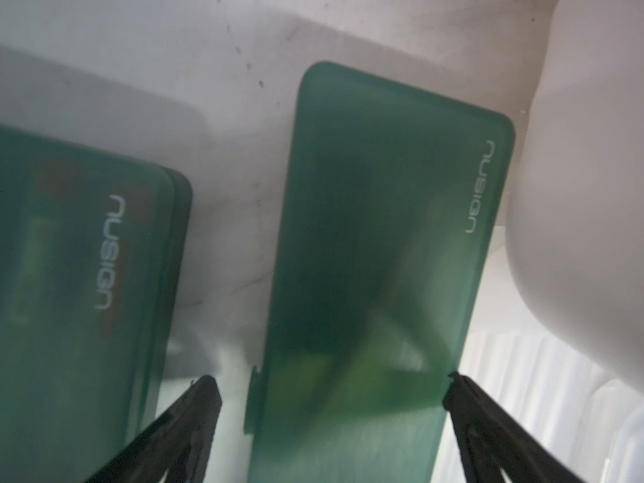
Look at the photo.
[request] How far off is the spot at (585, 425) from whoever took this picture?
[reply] That's 14.3 cm.
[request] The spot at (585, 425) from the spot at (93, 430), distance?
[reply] ~22.4 cm
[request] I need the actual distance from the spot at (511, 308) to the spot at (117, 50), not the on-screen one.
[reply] 17.0 cm
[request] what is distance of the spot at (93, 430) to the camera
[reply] 8.0 cm or so.
